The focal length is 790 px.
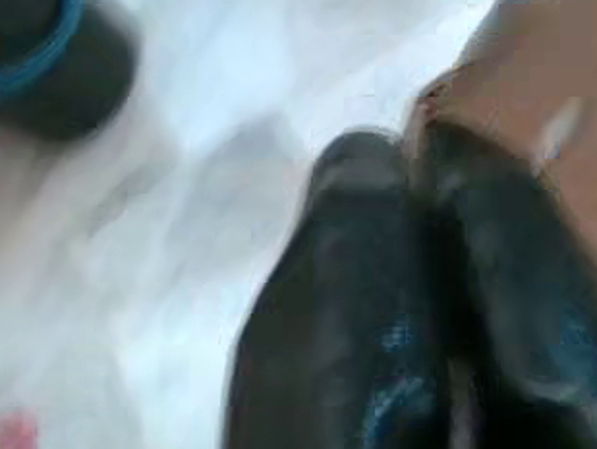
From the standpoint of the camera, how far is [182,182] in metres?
0.977

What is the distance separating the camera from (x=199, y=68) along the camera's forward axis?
102.0cm

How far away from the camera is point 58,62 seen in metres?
0.944

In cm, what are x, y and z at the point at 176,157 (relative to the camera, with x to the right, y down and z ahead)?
(-15.6, -8.6, 99.2)

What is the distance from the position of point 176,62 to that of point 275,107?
0.600 feet

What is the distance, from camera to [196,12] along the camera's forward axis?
1.054m

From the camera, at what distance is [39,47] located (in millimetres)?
917

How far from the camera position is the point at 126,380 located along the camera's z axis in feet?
3.048

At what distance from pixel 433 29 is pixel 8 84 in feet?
1.645

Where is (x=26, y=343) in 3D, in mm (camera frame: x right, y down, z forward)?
(-353, 152, 1020)

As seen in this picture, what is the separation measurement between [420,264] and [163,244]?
0.916 metres

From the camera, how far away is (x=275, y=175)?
0.915m

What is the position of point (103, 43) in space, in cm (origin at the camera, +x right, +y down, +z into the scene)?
(-25.3, -23.5, 99.7)

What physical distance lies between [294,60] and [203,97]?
133mm

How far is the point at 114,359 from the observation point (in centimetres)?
94.6

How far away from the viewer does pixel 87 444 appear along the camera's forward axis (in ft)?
3.046
